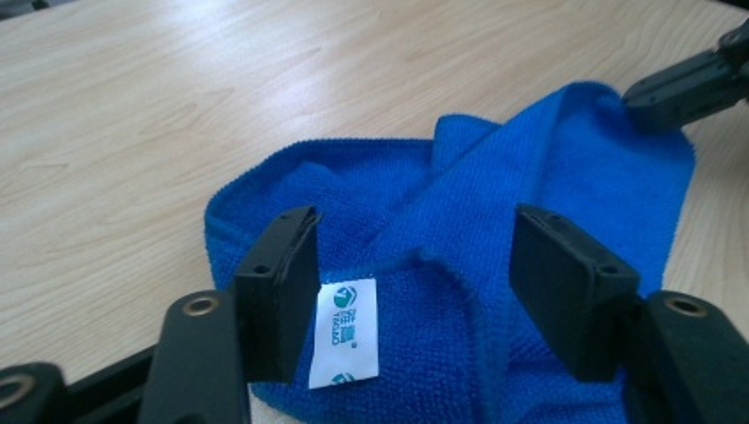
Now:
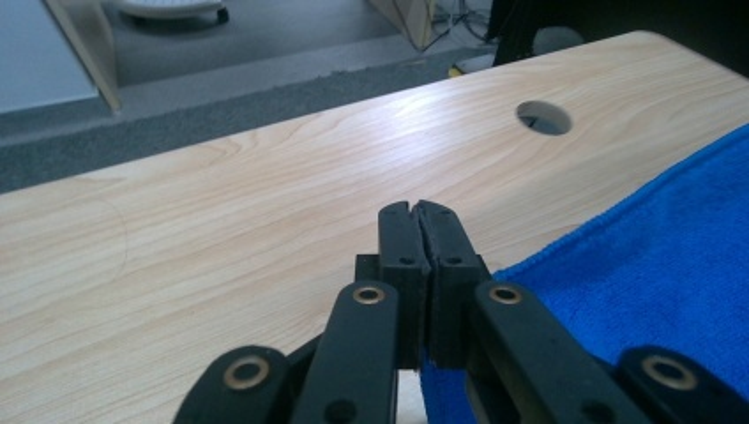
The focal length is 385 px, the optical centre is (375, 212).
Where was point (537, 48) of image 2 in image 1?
out of view
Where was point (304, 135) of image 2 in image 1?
[31, 26]
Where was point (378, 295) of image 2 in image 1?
on the gripper
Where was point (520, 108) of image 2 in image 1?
out of view
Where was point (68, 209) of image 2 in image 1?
out of view
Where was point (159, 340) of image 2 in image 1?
out of view
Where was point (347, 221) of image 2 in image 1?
[72, 86]
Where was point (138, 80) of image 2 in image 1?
out of view
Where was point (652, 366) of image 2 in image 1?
on the gripper
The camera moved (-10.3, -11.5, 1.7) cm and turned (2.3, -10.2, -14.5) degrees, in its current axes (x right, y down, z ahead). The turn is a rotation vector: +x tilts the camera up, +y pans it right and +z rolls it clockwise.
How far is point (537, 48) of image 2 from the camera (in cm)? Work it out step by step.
Match in image 1: out of view, so can't triangulate
Estimated depth: about 142.6 cm
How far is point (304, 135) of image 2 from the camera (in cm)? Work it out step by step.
Match in image 1: (31, 26)
Lens distortion: small
With the camera's turn undone = (31, 26) rotated by (-2.3, 10.2, 14.5) degrees = (188, 3)
Parallax in y = 3 - 135 = -132 px
Pixels from centre = 3 - 212 = -209 px
Depth = (focal length * move down - pixels from centre * move ahead) / parallax = (385 * (-11.5) - (-209) * 1.7) / (-132) = (-4427.5 - (-355.3)) / (-132) = -4072.2 / (-132) = 30.8 cm
